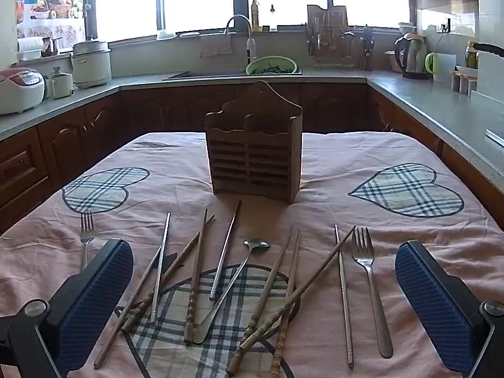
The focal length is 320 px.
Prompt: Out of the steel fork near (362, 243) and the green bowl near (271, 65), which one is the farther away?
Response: The green bowl.

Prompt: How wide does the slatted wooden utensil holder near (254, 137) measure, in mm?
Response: 157 mm.

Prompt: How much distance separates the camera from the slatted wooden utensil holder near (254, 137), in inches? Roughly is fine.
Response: 19 in.

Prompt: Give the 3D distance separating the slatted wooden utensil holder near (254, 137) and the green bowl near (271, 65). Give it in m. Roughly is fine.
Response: 1.59 m.

